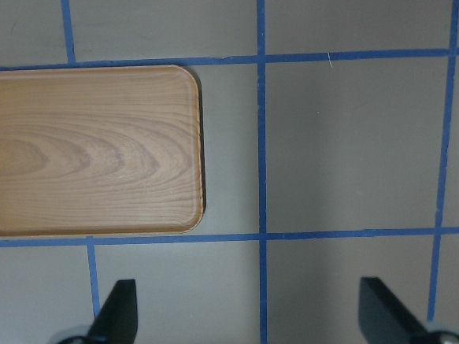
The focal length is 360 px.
What forward advance puts the fingertips level with the tray near (81,150)? Answer in a sentence. The tray near (81,150) is 0.332 m ahead.
Q: lateral offset of the tray near (81,150) from the end effector's fingertips. Answer in a sentence. That's 0.194 m left.
In the gripper's frame of reference, is the tray near (81,150) up or down from the jaws' axis, and how much? Answer in a sentence. I'd say 0.030 m up.
